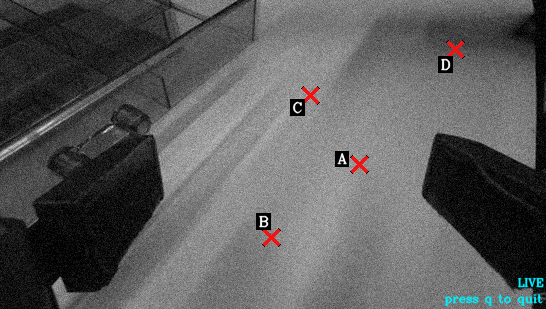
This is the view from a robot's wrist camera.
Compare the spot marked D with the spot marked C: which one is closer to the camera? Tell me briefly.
Pretty sure it's the spot marked C.
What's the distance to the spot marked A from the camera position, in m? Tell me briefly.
About 0.15 meters.
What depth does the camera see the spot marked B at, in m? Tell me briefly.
Looks like 0.12 meters.
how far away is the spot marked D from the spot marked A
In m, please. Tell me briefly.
Straight line: 0.17 meters.
